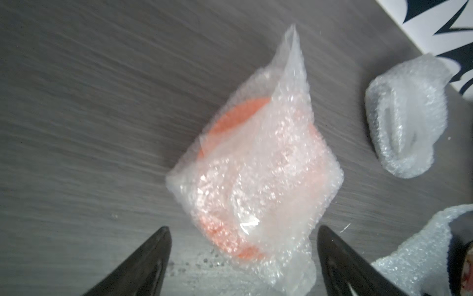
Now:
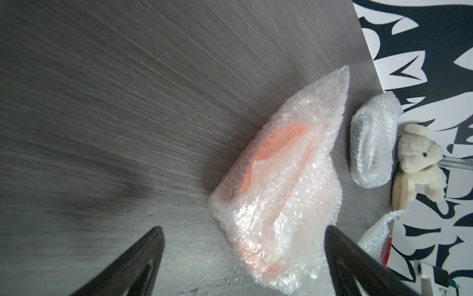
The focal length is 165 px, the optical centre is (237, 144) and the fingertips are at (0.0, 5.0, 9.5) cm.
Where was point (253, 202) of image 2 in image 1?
[205, 175]
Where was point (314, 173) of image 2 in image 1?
[288, 151]
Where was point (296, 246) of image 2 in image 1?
[272, 229]
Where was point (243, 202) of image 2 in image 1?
[193, 175]
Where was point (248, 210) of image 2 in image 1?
[199, 183]
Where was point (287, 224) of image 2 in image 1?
[249, 202]
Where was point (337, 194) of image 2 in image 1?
[333, 177]
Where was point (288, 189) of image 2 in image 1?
[248, 165]
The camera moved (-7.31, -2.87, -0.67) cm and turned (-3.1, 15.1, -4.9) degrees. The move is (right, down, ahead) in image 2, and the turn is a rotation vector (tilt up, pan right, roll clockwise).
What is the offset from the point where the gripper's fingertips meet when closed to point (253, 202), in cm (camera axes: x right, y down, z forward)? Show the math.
Match in image 1: (205, 175)
Lens distortion: small
Without the rotation = (205, 175) rotated by (3.1, -15.1, 4.9) degrees = (154, 163)
Disparity in x = 154 - 253 = -99 px
Pixels from centre = 154 - 237 = -83 px
Depth = (focal length × move right - pixels from centre × move ahead) / disparity = (165 × (-7.31) - (-83) × (-0.67)) / (-99) = (-1206.15 - 55.61) / (-99) = -1261.76 / (-99) = 12.7 cm
Right of the camera ≈ 1.2 cm
Down from the camera ≈ 4.2 cm
Offset = (right, down, depth) - fingertips = (1.2, 4.2, 12.7) - (0.0, 5.0, 9.5) = (1.2, -0.8, 3.2) cm
Between the fingers? no
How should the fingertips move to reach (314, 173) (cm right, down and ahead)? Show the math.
Match in image 1: (288, 151)
Lens distortion: small
Without the rotation = (288, 151) rotated by (3.1, -15.1, 4.9) degrees = (243, 144)
Disparity in x = 243 - 314 = -71 px
Pixels from centre = 243 - 237 = 6 px
Depth = (focal length × move right - pixels from centre × move ahead) / disparity = (165 × (-7.31) - 6 × (-0.67)) / (-71) = (-1206.15 - (-4.02)) / (-71) = -1202.13 / (-71) = 16.9 cm
Right of the camera ≈ 7.9 cm
Down from the camera ≈ 2.8 cm
Offset = (right, down, depth) - fingertips = (7.9, 2.8, 16.9) - (0.0, 5.0, 9.5) = (7.9, -2.2, 7.4) cm
Between the fingers? no
